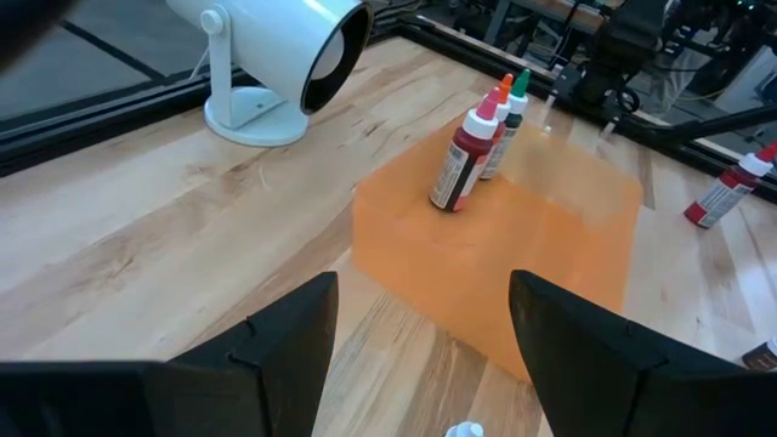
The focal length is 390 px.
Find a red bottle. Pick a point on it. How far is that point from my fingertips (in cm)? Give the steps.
Where the fingertips would meet: at (427, 291), depth ≈ 11.0 cm
Red bottle: at (468, 149), depth ≈ 34.6 cm
Forward = object depth − fingertip depth = 34.6 − 11.0 = 23.6 cm
Right of the fingertips ≈ 5.7 cm
Down from the fingertips ≈ -8.3 cm
Straight-line distance = √(forward² + right² + down²) = √(23.6² + 5.7² + (-8.3)²) = 25.7 cm
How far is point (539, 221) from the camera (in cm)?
42.7
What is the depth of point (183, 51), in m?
2.349
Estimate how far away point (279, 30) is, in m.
0.311
